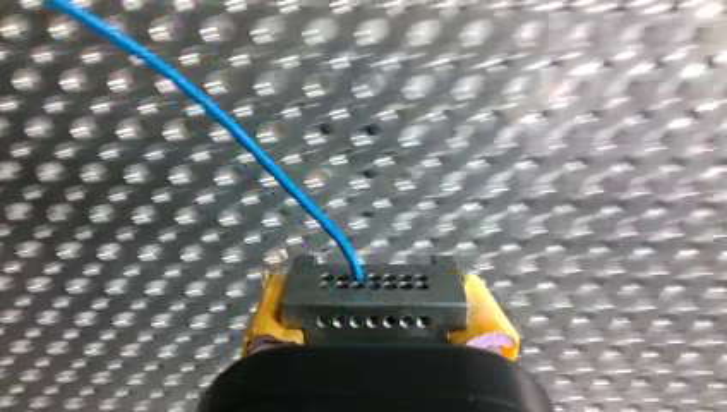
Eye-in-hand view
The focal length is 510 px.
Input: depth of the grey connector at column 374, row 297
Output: 12.3 cm
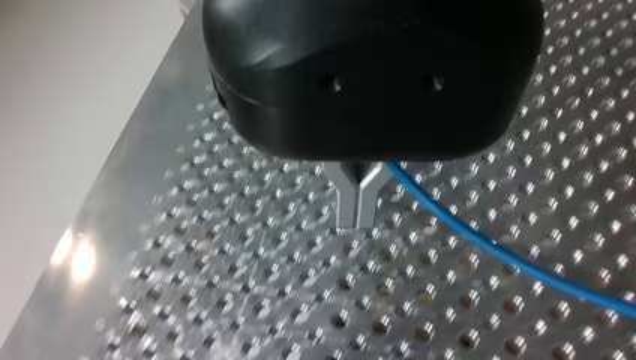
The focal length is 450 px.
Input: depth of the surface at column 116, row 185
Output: 29.1 cm
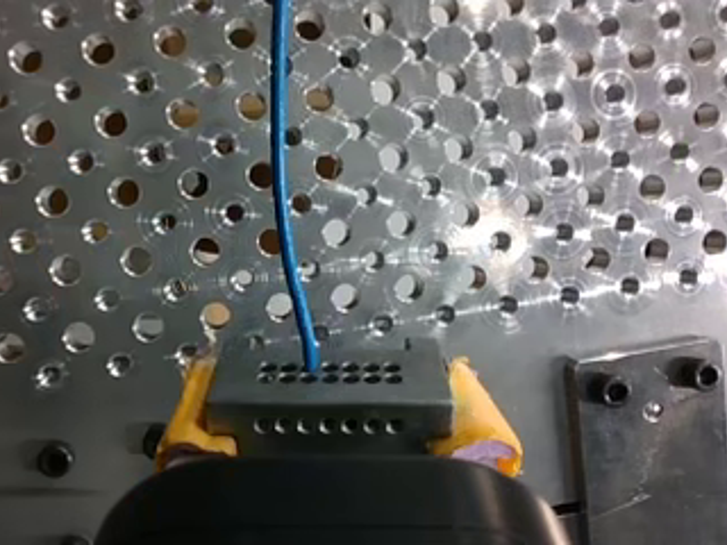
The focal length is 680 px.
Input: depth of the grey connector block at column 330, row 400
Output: 11.7 cm
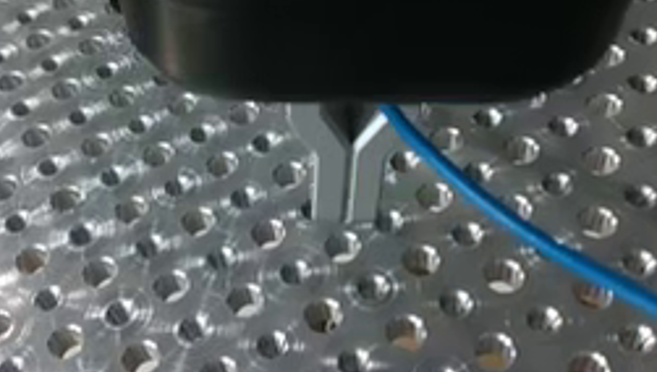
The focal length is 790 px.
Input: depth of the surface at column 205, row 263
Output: 20.5 cm
